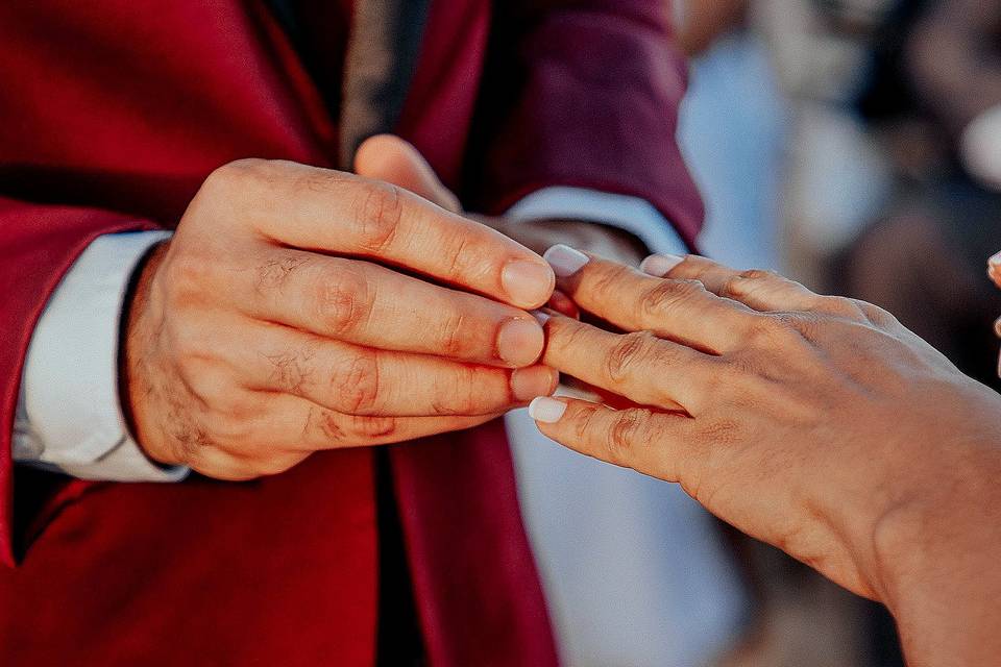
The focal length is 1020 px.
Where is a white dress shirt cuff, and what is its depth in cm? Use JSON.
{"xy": [84, 371], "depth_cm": 31.5}
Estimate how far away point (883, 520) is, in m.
0.262
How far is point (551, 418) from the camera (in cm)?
31.8
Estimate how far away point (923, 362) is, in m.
0.292
